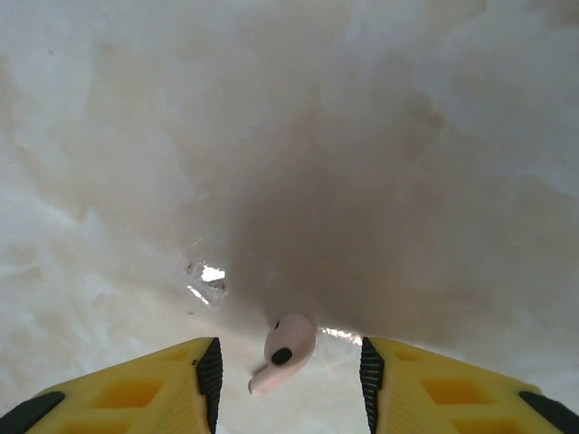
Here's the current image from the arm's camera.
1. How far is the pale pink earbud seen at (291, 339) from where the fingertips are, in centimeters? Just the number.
0.4
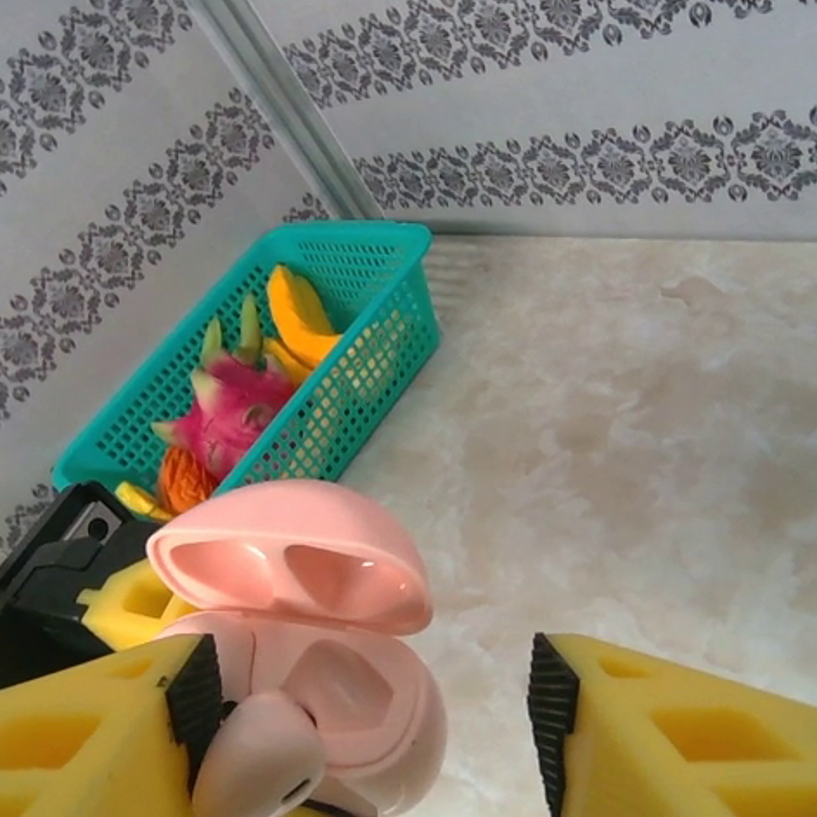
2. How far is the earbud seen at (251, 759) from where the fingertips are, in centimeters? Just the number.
2.0
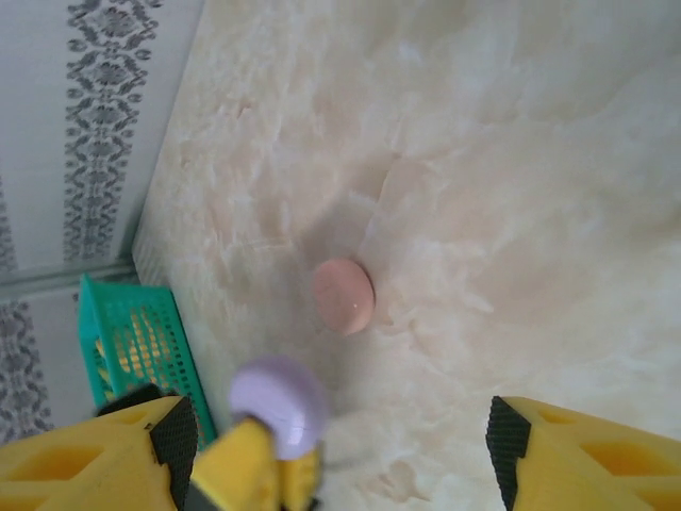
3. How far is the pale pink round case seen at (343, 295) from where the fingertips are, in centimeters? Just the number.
16.2
